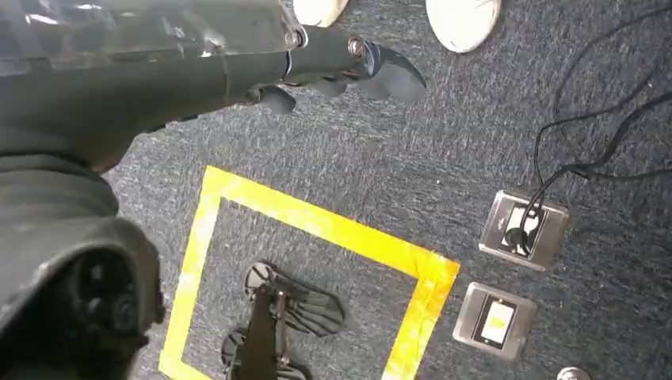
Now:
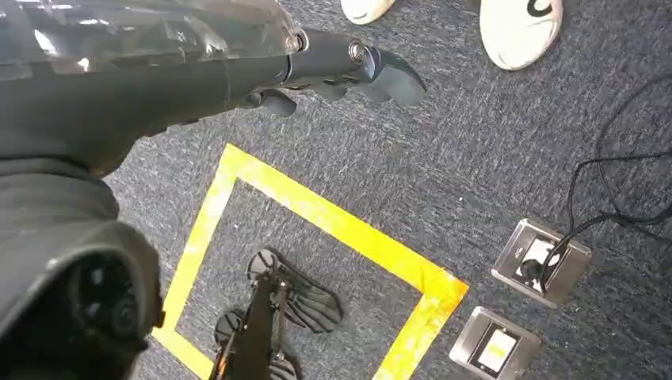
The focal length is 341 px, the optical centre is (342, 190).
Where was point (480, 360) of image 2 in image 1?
[483, 335]
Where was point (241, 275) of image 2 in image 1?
[239, 292]
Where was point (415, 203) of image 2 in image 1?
[396, 192]
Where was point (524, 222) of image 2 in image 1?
[500, 193]
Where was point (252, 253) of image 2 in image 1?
[247, 269]
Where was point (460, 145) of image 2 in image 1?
[429, 130]
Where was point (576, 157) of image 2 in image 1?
[537, 124]
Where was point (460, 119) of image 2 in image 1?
[425, 105]
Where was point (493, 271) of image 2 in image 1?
[480, 245]
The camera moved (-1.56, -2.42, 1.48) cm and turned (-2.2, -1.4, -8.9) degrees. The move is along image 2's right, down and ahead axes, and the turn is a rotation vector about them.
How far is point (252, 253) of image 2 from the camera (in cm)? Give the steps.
In image 1: (247, 269)
Lens distortion: small
Corrected for the turn = (247, 269) rotated by (2.2, 1.4, 8.9) degrees = (247, 240)
Disparity in y = 240 - 253 = -13 px
Pixels from centre = 240 - 190 = 50 px
Depth = (focal length × move down - pixels from centre × move ahead) / disparity = (341 × (-2.42) - 50 × 1.48) / (-13) = (-825.22 - 74) / (-13) = -899.22 / (-13) = 69.2 cm
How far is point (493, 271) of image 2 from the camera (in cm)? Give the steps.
In image 1: (480, 245)
Lens distortion: small
Corrected for the turn = (480, 245) rotated by (2.2, 1.4, 8.9) degrees = (480, 254)
Disparity in y = 254 - 271 = -17 px
Pixels from centre = 254 - 190 = 64 px
Depth = (focal length × move down - pixels from centre × move ahead) / disparity = (341 × (-2.42) - 64 × 1.48) / (-17) = (-825.22 - 94.72) / (-17) = -919.94 / (-17) = 54.1 cm
